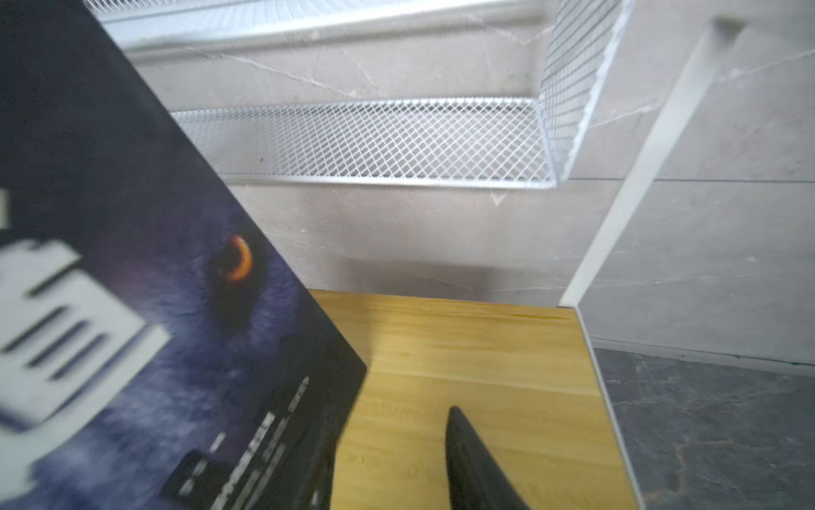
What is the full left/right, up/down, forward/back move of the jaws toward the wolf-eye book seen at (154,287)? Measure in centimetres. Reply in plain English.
Go 7 centimetres left, 4 centimetres up and 2 centimetres forward.

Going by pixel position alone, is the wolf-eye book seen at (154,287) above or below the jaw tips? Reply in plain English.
The wolf-eye book seen at (154,287) appears above the jaw tips in the image.

